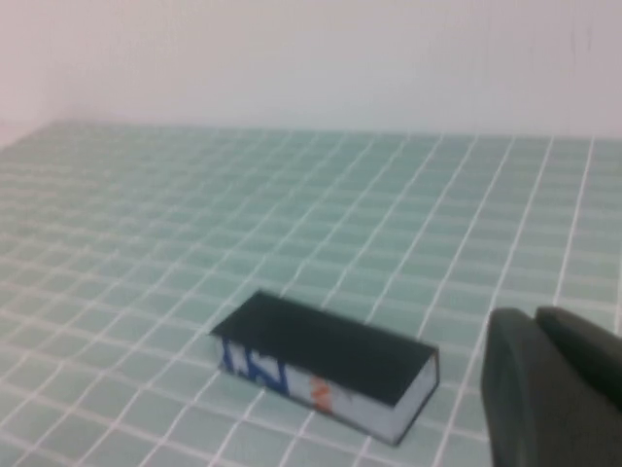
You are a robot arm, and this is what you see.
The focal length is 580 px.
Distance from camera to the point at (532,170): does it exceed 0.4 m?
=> Yes.
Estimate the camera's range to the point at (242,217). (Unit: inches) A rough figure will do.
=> About 28 in.
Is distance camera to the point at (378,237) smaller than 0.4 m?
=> No.
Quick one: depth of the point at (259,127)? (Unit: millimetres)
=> About 981 mm.
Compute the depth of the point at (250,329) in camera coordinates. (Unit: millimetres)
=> About 470 mm.
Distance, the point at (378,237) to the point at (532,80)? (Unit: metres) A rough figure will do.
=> About 0.32 m.
